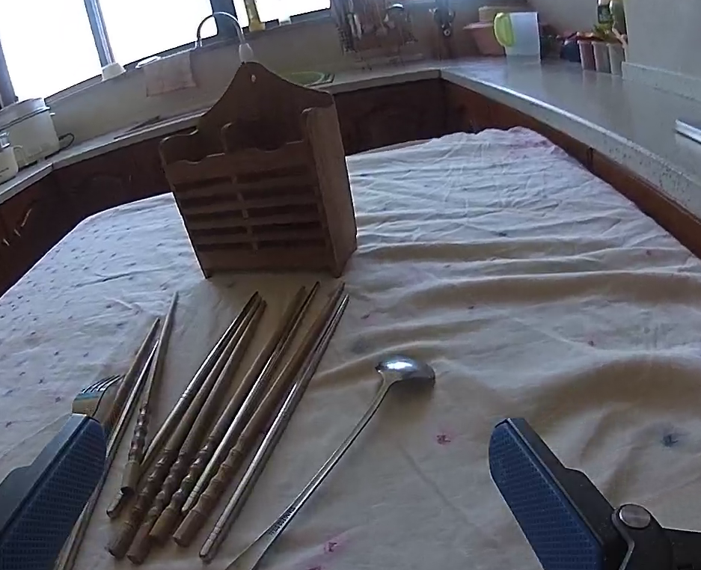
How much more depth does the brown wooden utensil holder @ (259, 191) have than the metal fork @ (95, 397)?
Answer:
8 cm.
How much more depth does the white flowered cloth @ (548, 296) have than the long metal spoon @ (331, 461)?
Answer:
9 cm.
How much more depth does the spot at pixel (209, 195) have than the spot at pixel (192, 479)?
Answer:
17 cm.
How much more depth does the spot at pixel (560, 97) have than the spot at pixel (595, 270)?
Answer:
34 cm.
